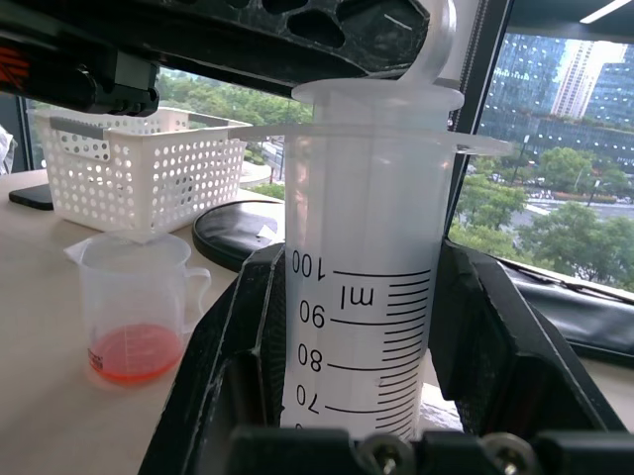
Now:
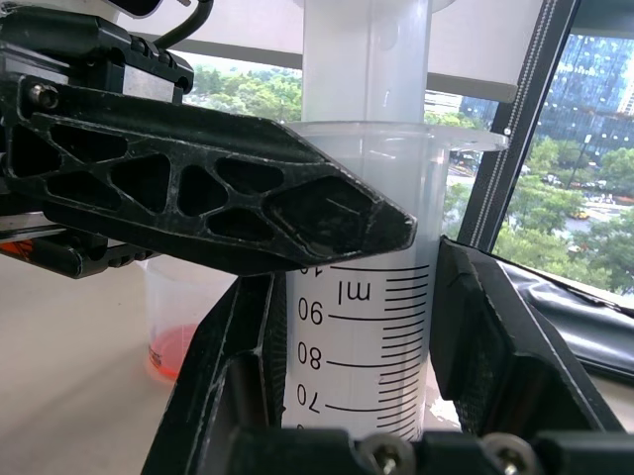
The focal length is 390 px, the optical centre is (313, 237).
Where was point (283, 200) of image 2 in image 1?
moved
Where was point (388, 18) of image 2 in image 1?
out of view
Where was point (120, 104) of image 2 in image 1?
moved
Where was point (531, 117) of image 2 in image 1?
[473, 118]
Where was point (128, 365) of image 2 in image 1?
[67, 373]
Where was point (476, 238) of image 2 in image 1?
hidden
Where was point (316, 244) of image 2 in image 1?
moved
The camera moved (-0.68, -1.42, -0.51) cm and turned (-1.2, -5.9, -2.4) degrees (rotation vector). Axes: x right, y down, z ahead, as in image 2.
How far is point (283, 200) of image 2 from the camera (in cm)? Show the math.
Same point in image 1: it moved, so can't triangulate
Depth ~ 6.4 cm
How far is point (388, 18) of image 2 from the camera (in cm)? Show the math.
Same point in image 1: out of view, so can't triangulate
Depth ~ 7.6 cm
